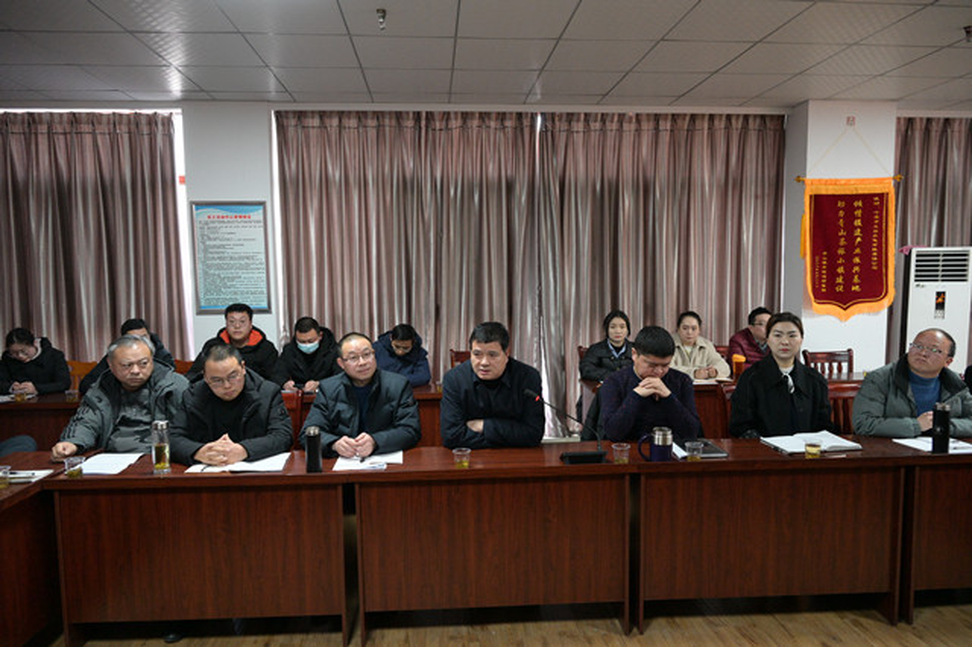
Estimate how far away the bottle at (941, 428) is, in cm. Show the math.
Endpoints: (942, 403), (939, 453)
Physical size ≈ 22.0 cm
Size in the image = √((942 - 939)² + (453 - 403)²) = 50 px
Focal length ≈ 650 px
Distance from the camera = focal length · physical size / size in the image = 650 · 22.0 / 50 = 286.0 cm
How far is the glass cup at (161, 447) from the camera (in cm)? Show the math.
Endpoints: (159, 420), (161, 474)
Physical size ≈ 22.4 cm
Size in the image = √((161 - 159)² + (474 - 420)²) = 54 px
Distance from the camera = focal length · physical size / size in the image = 650 · 22.4 / 54 = 269.6 cm
